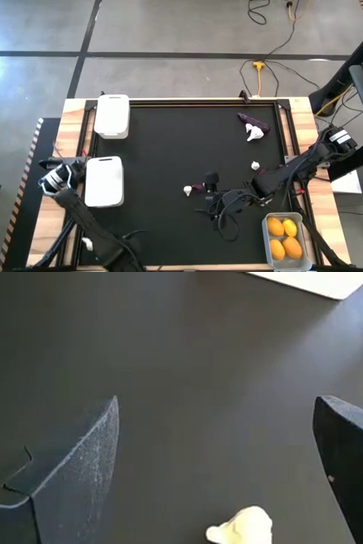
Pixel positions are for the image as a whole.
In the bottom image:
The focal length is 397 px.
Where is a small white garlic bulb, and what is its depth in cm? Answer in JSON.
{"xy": [242, 536], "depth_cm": 24.0}
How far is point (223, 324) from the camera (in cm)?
37.0
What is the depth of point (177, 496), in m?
0.26
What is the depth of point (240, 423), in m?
0.31
